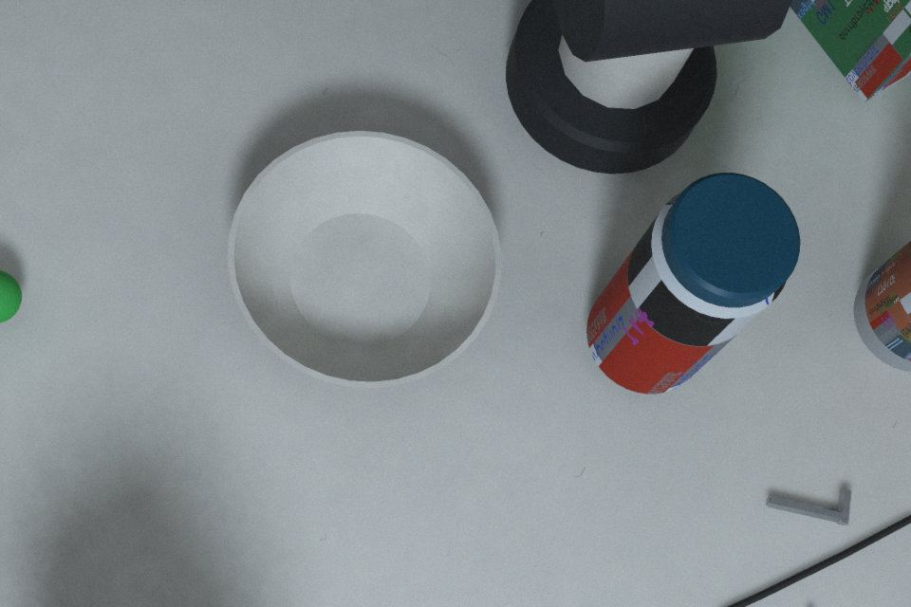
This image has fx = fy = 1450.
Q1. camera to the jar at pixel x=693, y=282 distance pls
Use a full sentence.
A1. The jar at pixel x=693, y=282 appears at a camera distance of 599 mm.

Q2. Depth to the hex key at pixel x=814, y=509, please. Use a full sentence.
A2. As far as I can tell, the hex key at pixel x=814, y=509 is 722 mm from the camera.

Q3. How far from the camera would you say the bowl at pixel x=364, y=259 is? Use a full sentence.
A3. The camera sees the bowl at pixel x=364, y=259 at a depth of 732 mm.

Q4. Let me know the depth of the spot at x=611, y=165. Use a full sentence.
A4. The range from the camera to the spot at x=611, y=165 is 758 mm.

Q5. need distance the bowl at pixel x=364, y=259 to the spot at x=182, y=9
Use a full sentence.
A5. The 3D distance between the bowl at pixel x=364, y=259 and the spot at x=182, y=9 comes to 170 mm.

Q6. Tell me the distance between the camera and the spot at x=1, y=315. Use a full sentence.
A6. Along the camera's viewing axis, the spot at x=1, y=315 is 682 mm out.

